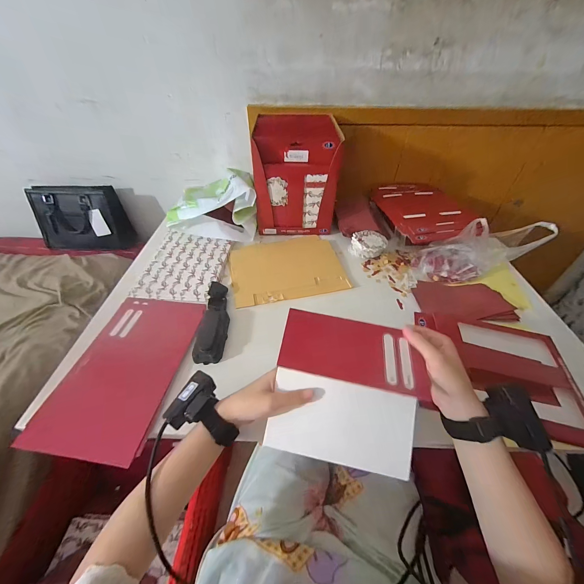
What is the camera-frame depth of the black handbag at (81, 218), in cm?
87.0
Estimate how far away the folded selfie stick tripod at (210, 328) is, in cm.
50.6
